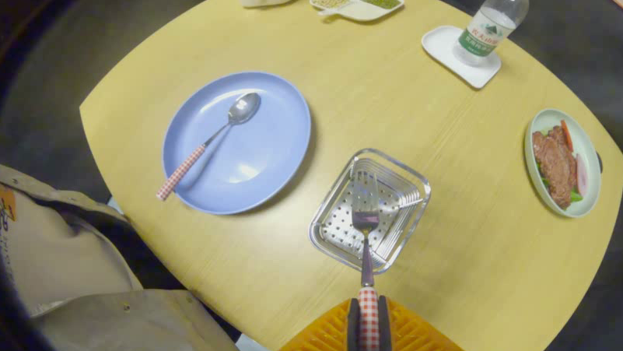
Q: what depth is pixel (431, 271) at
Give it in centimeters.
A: 27.5 centimeters, roughly.
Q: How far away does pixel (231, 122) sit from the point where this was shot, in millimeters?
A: The camera is 347 millimeters from pixel (231, 122).
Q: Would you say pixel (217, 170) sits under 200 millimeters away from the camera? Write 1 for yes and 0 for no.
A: 0
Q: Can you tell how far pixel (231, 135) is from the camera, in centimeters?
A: 34.7 centimeters or so.
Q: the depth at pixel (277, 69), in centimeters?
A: I'd estimate 37.7 centimeters.
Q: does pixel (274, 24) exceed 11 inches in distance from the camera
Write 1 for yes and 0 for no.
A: 1
